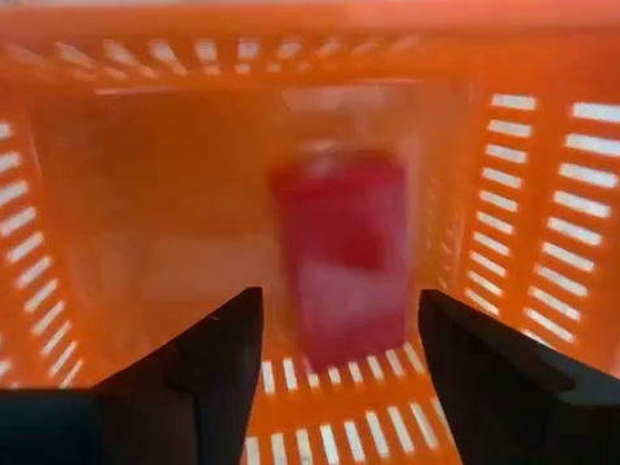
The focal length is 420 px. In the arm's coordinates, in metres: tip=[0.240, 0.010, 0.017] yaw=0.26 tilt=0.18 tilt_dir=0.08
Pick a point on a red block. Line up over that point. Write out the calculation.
Red block: at (340, 246)
Spot straight below the gripper: (327, 274)
Error right in the image ≈ 0.003 m
Error up in the image ≈ 0.008 m
Image right, in the arm's axes = (cos(yaw), sin(yaw)) = (cos(0.26), sin(0.26)) = (0.966, 0.257)
Image up, in the arm's axes = (-sin(yaw), cos(yaw)) = (-0.257, 0.966)
Move = error right * image right + error up * image up = 0.003 * (0.966, 0.257) + 0.008 * (-0.257, 0.966) = (0.001, 0.008) m
Target = tip + move = (0.240, 0.010) + (0.001, 0.008) = (0.241, 0.018) m
Distance to move = sqrt(0.001^2 + 0.008^2) = 0.008 m
Lined up before moving (within 0.02 m)? 0.008 < 0.02, so yes
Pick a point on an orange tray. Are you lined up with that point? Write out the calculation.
Orange tray: at (43, 194)
Spot straight below the gripper: (327, 274)
Error right in the image ≈ -0.076 m
Error up in the image ≈ 0.025 m
Image right, in the arm's axes = (cos(yaw), sin(yaw)) = (cos(0.26), sin(0.26)) = (0.966, 0.257)
Image up, in the arm's axes = (-sin(yaw), cos(yaw)) = (-0.257, 0.966)
Move = error right * image right + error up * image up = -0.076 * (0.966, 0.257) + 0.025 * (-0.257, 0.966) = (-0.080, 0.005) m
Target = tip + move = (0.240, 0.010) + (-0.080, 0.005) = (0.160, 0.015) m
Distance to move = sqrt((-0.080)^2 + 0.005^2) = 0.080 m
Lined up (within 0.02 m)? 0.080 >= 0.02, so no
